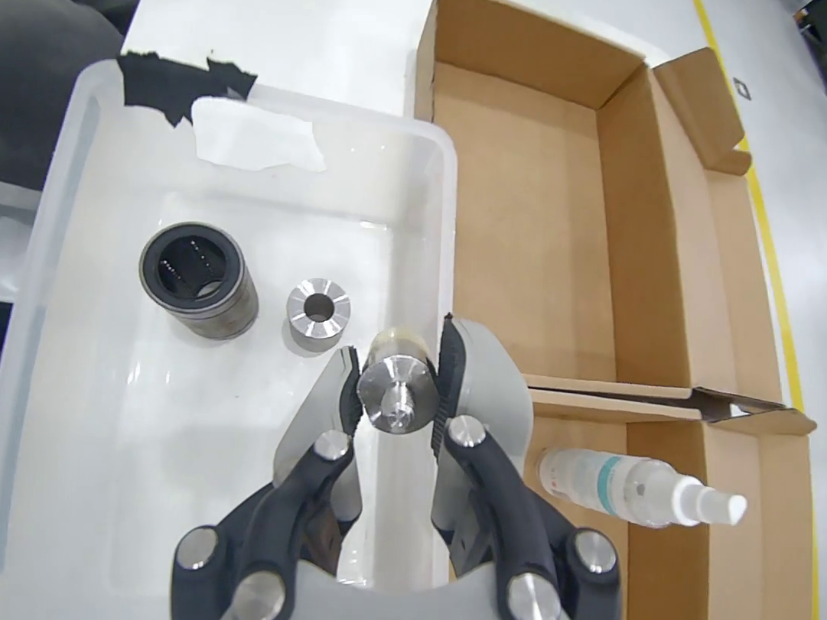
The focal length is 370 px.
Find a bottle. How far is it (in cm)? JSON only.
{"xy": [624, 484], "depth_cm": 21.5}
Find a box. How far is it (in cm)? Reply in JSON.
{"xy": [701, 610], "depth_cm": 24.6}
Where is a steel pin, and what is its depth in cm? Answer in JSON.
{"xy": [394, 404], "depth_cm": 10.6}
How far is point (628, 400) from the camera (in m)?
0.25
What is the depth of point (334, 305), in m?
0.23
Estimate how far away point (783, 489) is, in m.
0.37
